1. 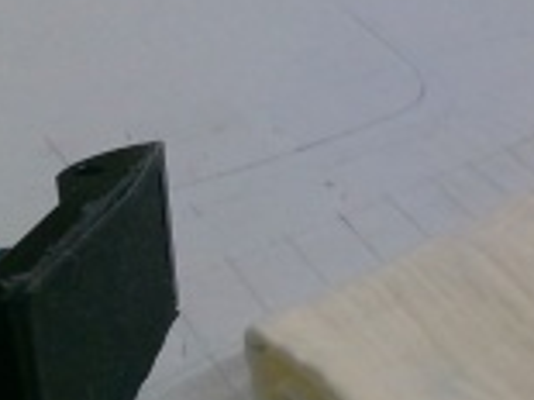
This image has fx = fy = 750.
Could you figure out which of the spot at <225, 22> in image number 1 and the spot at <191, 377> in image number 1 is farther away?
That would be the spot at <225, 22> in image number 1.

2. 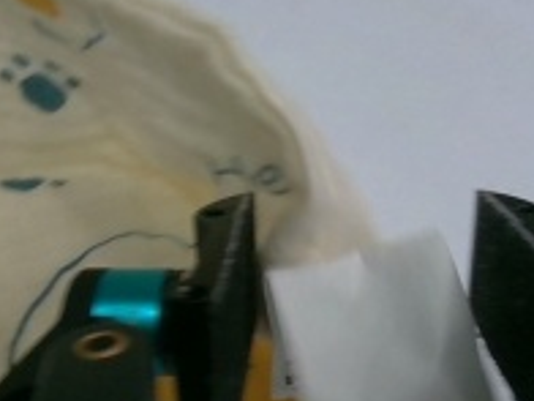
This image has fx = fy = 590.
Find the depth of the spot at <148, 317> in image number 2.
The camera is 7.4 cm from the spot at <148, 317> in image number 2.

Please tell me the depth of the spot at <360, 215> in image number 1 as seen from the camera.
Depth: 23.2 cm.

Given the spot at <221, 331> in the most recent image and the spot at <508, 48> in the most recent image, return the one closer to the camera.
The spot at <221, 331> in the most recent image is in front.

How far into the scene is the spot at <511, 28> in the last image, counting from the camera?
22.2 cm from the camera.

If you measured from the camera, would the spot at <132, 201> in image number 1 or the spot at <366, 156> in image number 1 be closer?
The spot at <132, 201> in image number 1 is closest.

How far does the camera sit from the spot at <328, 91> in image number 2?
Estimated at 19.0 cm.

